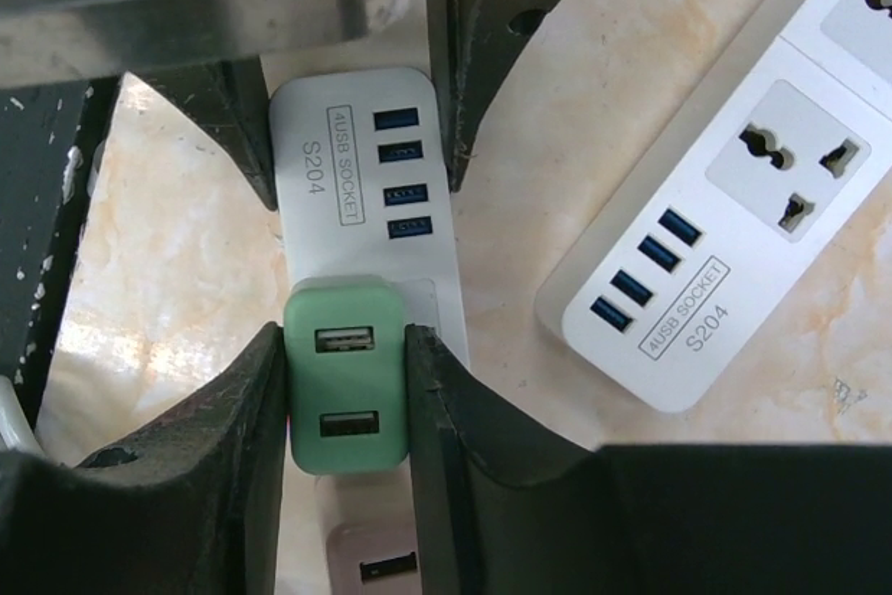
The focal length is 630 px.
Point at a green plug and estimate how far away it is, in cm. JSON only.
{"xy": [348, 386], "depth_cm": 13.1}
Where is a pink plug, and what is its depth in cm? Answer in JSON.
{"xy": [379, 559], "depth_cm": 14.2}
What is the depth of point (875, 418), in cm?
21.3
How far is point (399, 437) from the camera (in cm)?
13.2
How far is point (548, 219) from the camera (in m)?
0.208
